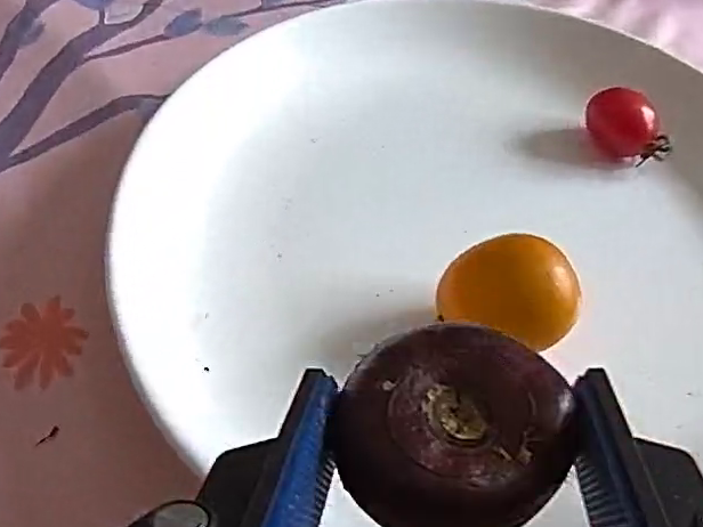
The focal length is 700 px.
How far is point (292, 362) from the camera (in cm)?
19.9
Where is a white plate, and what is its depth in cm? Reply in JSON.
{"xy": [300, 194], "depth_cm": 24.4}
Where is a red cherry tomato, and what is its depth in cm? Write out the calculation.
Location: (623, 122)
Endpoints: (608, 89), (637, 157)
Apparent size = √((637 − 608)² + (157 − 89)²) = 74 px
Physical size ≈ 3.0 cm
Depth = focal length × physical size / apparent size = 700 × 3.0 / 74 = 28.4 cm
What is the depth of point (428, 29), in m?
0.296
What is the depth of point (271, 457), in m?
0.093
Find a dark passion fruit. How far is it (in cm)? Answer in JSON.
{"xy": [452, 436], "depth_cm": 11.0}
